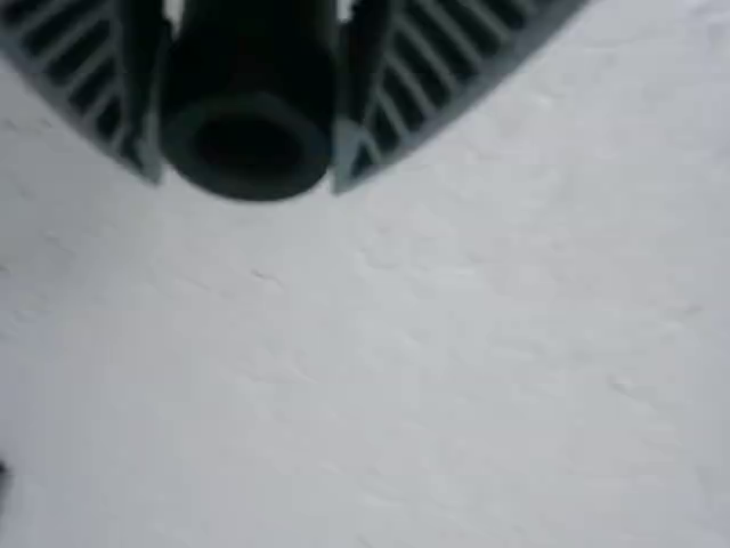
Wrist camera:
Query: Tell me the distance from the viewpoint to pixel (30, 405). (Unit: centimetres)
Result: It's 23.7 cm away.
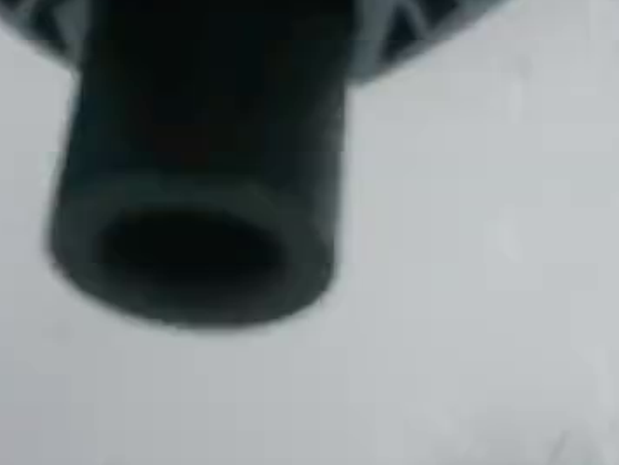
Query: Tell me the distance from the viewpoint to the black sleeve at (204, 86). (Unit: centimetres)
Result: It's 5.9 cm away.
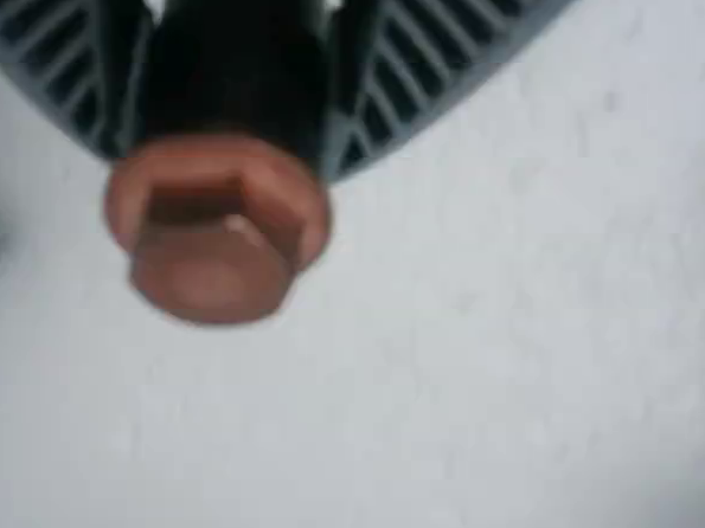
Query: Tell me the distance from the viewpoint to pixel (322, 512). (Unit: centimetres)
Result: It's 24.7 cm away.
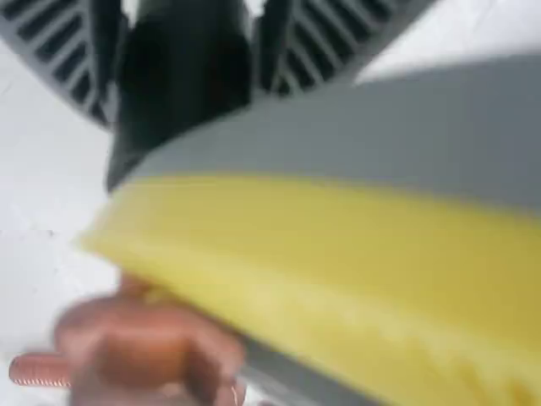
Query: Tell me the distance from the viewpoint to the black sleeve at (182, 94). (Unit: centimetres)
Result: It's 10.8 cm away.
